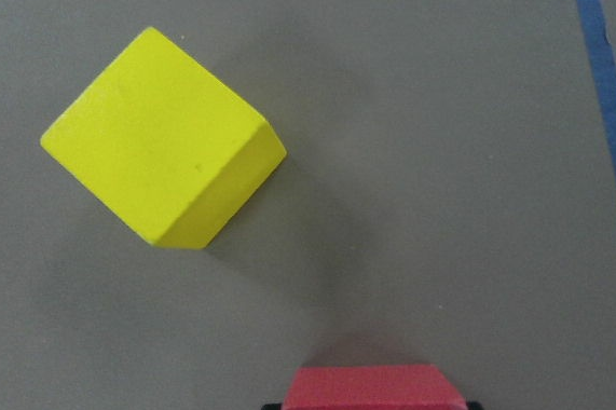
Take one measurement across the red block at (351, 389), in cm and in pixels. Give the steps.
True size ≈ 5.1 cm
Edge pixels: (290, 389), (455, 389)
Size in pixels = 455 - 290 = 165 px
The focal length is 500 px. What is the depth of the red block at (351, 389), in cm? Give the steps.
Depth = focal length * true size / size in pixels = 500 * 5.1 / 165 = 15.5 cm
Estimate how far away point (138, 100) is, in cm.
15.3
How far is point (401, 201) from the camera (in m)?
0.198
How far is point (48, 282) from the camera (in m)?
0.196
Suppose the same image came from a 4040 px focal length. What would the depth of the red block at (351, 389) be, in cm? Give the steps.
Depth = focal length * true size / size in pixels = 4040 * 5.1 / 165 = 124.9 cm
